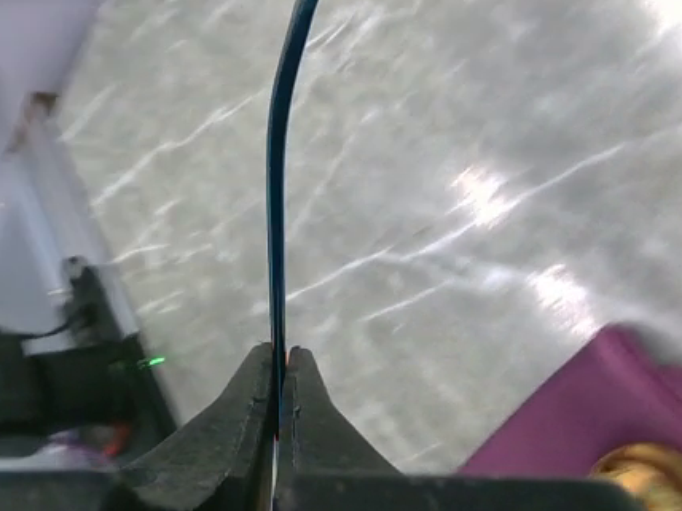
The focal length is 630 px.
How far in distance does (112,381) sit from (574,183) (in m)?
0.361

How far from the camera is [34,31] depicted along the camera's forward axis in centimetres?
54.2

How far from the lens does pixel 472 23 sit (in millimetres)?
299

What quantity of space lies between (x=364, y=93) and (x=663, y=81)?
0.477 feet

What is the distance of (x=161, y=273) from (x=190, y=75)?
145mm

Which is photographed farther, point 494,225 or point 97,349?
point 97,349

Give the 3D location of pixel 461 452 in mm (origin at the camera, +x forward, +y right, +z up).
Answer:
(301, 58, -95)

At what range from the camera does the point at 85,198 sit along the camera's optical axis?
0.539 meters

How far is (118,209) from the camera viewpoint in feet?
1.647

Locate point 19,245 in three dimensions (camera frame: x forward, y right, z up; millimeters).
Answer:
(618, -327, 10)

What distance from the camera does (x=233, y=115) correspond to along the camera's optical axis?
41.0 centimetres

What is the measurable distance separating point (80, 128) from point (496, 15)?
1.286 ft

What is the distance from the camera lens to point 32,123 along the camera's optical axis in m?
0.594

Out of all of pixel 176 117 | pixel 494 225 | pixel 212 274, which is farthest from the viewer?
pixel 176 117

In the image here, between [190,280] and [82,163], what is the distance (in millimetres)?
188

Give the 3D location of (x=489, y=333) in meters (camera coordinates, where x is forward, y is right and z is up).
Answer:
(0.292, 0.068, -0.036)

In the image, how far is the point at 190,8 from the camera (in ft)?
1.441

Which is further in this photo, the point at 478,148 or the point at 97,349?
the point at 97,349

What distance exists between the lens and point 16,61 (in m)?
0.555

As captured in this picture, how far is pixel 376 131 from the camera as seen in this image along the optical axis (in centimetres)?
33.5

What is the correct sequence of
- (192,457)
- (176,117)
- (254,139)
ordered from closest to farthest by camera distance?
1. (192,457)
2. (254,139)
3. (176,117)

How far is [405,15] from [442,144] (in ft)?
0.231

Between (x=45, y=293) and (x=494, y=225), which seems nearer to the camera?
(x=494, y=225)
